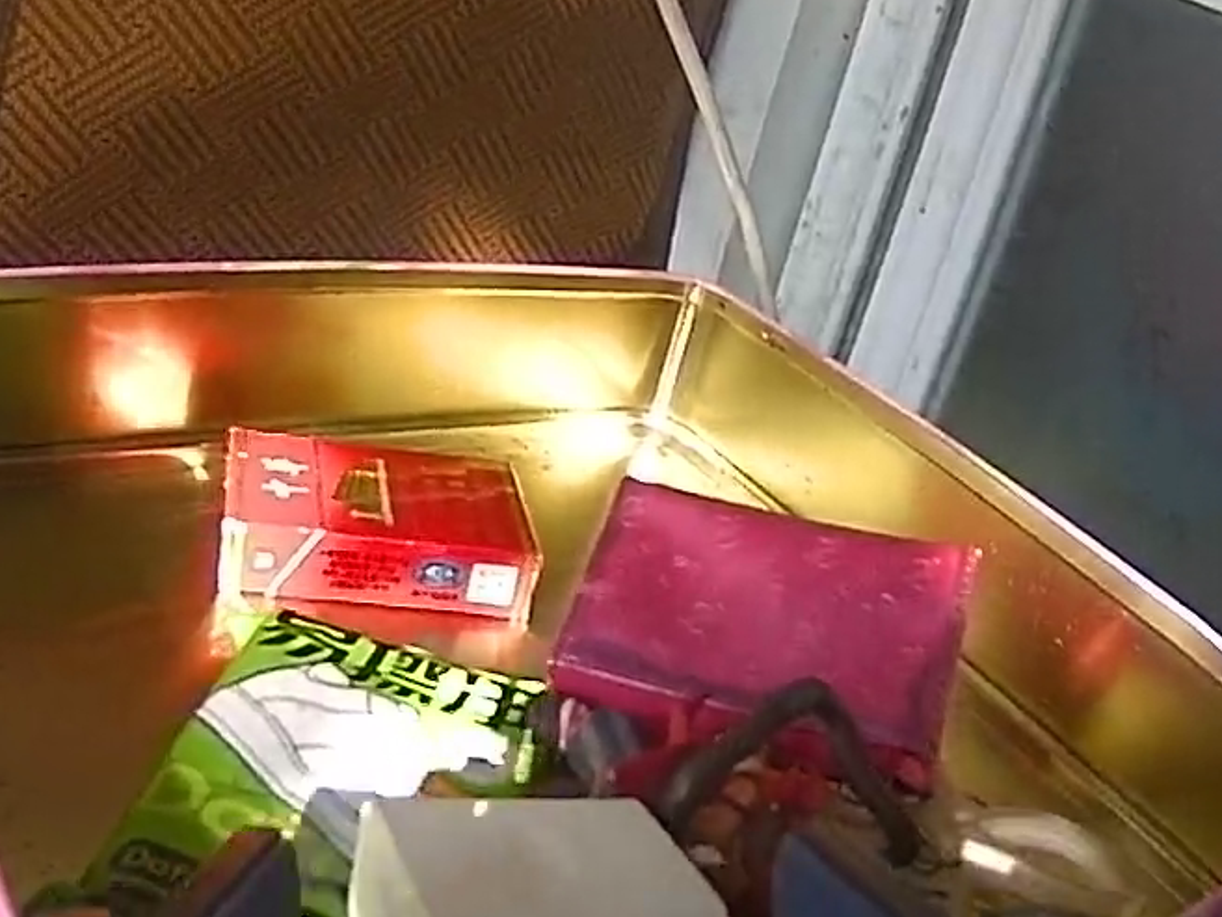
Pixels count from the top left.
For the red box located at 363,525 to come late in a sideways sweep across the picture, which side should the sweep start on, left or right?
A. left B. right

B

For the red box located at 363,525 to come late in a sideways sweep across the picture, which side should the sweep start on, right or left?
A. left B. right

B

